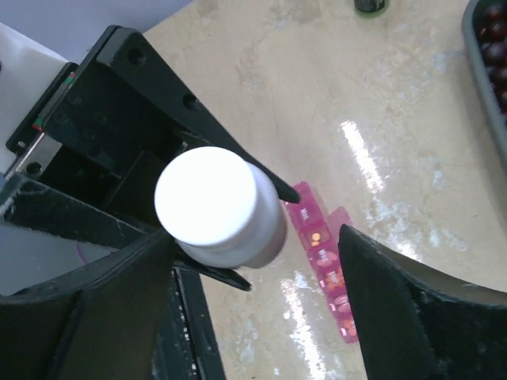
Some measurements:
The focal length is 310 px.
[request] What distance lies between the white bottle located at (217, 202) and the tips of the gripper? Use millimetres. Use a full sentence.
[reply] The gap from the gripper tips to the white bottle located at (217, 202) is around 41 millimetres.
